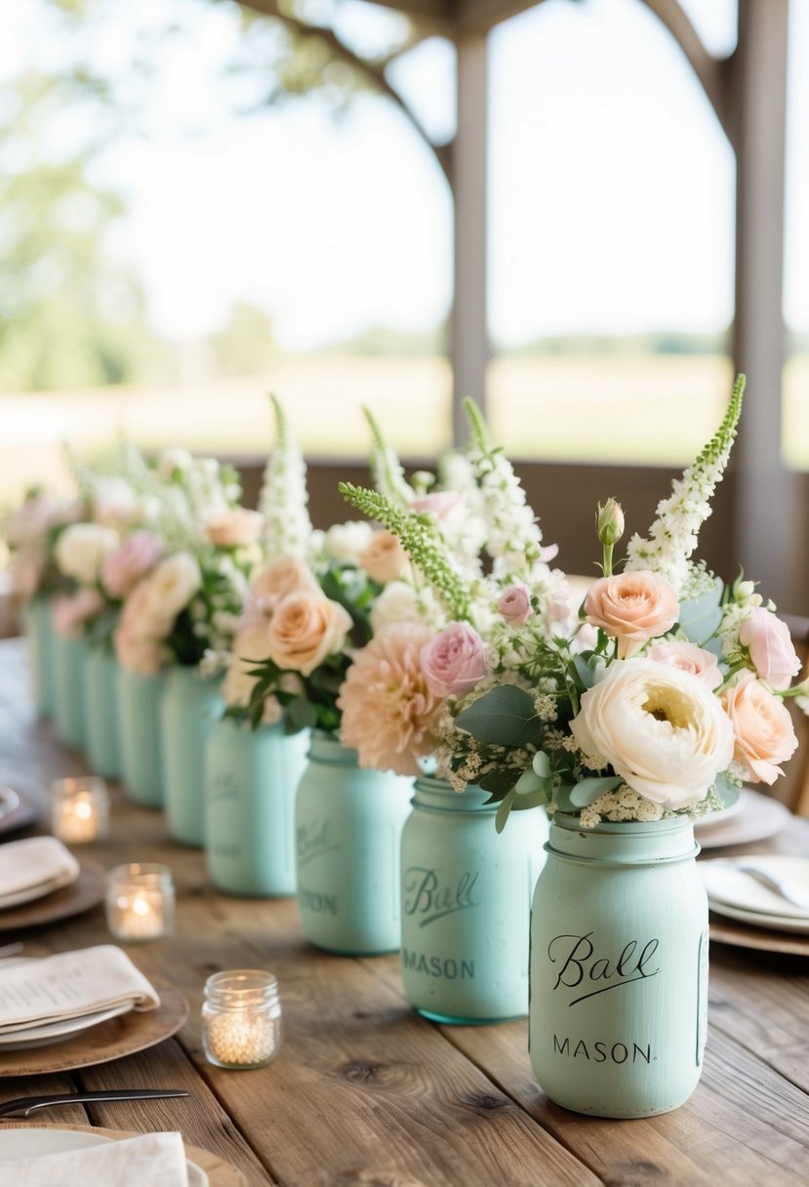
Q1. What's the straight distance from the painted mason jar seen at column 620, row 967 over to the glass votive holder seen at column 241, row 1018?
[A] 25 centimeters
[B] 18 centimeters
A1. [A] 25 centimeters

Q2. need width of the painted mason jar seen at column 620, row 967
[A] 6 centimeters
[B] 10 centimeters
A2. [B] 10 centimeters

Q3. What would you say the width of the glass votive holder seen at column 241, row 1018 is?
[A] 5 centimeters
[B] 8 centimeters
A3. [A] 5 centimeters

